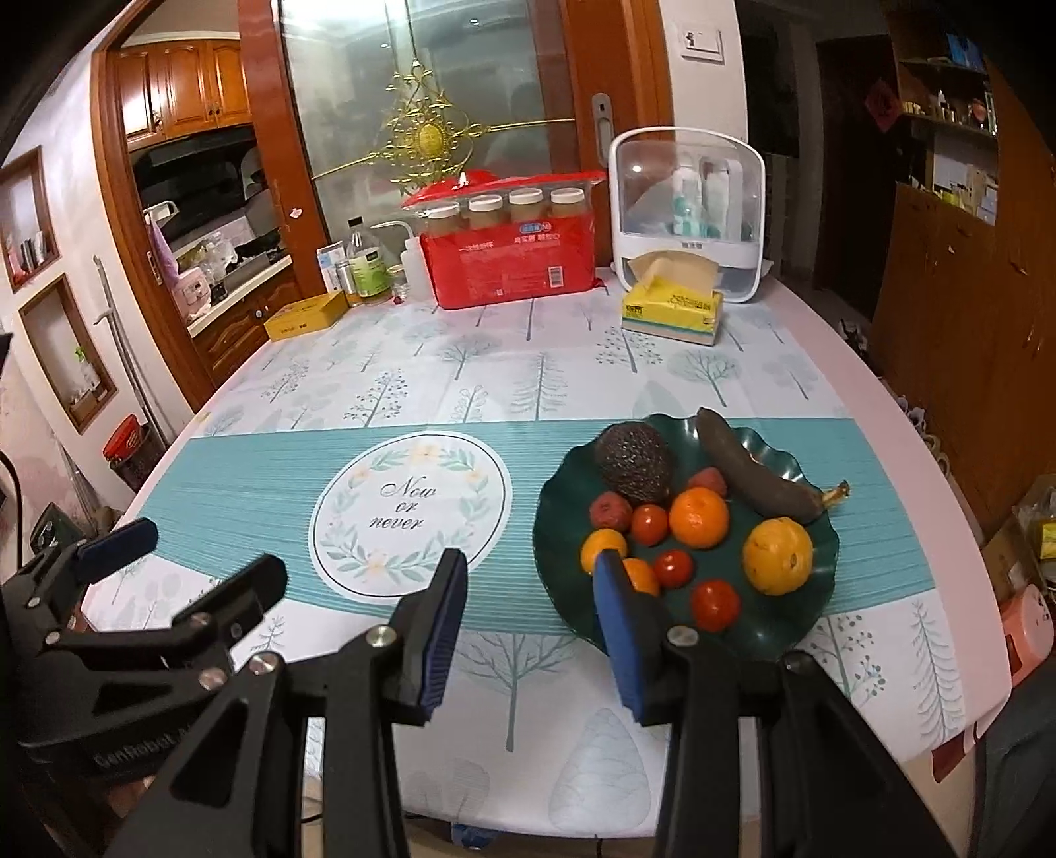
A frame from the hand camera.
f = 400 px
Operator: Suppose a drawer is sized exactly for the avocado. Could the yellow tissue pack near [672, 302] go in it?
Robot: No.
Operator: Suppose a sound pulse were emitted from the camera. Which would it hit sooner, the yellow tissue pack or the avocado?
Robot: The avocado.
Operator: Adding atmospheric haze in post, where far objects fade toward gray, which of the avocado or the yellow tissue pack would keep more of its original color?
Robot: The avocado.
